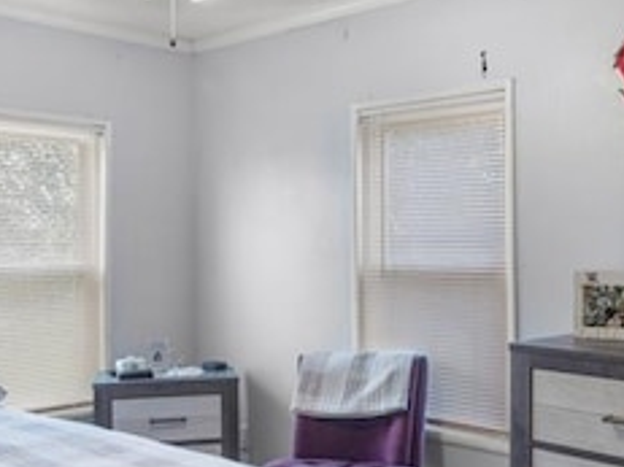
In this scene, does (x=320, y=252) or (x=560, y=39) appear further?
(x=320, y=252)

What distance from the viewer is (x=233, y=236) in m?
4.64

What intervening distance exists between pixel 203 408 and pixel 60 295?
943 millimetres

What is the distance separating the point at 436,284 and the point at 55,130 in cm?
197

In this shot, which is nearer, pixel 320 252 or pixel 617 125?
pixel 617 125

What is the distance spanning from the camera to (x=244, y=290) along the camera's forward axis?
15.0 feet

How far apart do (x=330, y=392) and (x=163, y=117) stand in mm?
1829

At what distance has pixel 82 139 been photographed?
4433mm

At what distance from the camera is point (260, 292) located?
4.51 m

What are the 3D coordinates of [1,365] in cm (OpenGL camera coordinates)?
(-146, -63, -407)

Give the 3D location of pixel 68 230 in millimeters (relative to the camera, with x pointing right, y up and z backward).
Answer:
(-1201, -4, -4363)

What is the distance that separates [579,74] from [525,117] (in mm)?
265

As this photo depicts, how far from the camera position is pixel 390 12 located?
4.01 m

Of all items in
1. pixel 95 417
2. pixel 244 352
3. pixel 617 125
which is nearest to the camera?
pixel 617 125

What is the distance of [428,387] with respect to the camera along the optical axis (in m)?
3.75

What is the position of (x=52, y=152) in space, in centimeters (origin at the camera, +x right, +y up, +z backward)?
(-125, 37, -432)

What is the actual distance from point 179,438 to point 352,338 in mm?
932

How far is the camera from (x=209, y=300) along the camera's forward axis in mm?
4757

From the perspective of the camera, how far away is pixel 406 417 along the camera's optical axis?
3.60 m

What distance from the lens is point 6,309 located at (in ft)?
13.5

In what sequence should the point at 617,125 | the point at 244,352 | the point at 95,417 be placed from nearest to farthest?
the point at 617,125 < the point at 95,417 < the point at 244,352

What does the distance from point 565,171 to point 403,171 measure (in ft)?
2.75
